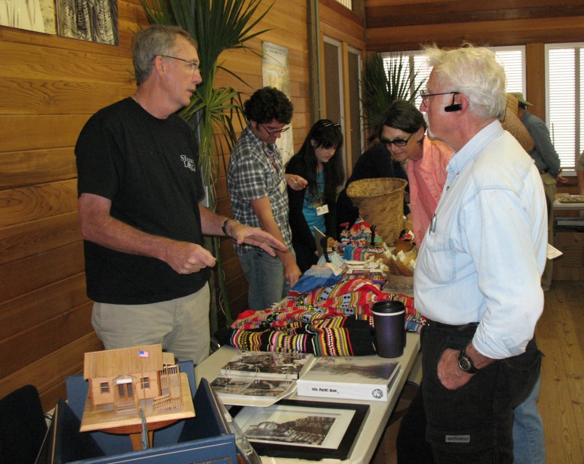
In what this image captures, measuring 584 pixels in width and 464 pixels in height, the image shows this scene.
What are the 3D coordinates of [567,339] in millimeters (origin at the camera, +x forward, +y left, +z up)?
(4406, -2018, -789)

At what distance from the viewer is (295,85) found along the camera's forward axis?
17.9ft

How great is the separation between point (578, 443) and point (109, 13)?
118 inches

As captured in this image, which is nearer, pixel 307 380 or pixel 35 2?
pixel 307 380

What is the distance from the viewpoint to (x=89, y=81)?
258cm

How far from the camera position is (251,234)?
6.64 feet

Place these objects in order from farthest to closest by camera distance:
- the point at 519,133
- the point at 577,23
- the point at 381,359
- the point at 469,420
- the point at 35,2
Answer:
the point at 577,23 > the point at 519,133 > the point at 35,2 > the point at 381,359 > the point at 469,420

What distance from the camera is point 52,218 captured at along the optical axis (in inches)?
92.5

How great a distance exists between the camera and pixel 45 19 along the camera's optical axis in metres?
2.29

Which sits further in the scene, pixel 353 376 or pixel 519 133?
pixel 519 133

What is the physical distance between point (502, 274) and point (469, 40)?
7.20m

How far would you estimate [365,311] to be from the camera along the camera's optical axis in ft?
7.07

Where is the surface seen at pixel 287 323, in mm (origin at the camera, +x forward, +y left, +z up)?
(2059, 15, -312)

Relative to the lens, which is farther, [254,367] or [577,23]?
[577,23]

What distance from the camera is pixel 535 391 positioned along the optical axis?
2.03 meters

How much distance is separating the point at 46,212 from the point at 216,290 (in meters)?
1.66

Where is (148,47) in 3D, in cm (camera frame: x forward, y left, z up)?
(200, 48, 62)

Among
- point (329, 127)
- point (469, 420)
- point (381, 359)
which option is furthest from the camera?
point (329, 127)

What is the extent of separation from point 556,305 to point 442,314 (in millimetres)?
4301

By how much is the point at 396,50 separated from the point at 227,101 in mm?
4647

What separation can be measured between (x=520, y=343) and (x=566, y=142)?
7094mm

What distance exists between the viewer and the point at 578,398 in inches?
135

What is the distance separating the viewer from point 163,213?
1.96 metres
